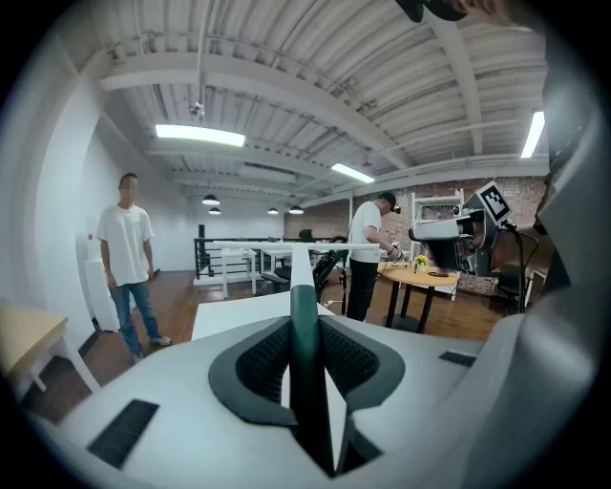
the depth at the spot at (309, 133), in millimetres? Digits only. 2483
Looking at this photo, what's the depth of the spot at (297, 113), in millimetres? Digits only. 1882
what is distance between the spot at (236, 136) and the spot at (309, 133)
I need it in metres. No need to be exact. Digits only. 1.59
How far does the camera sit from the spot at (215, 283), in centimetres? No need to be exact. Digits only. 293
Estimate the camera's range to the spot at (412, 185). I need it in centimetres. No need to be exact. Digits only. 328
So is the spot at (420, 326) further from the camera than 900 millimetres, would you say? yes
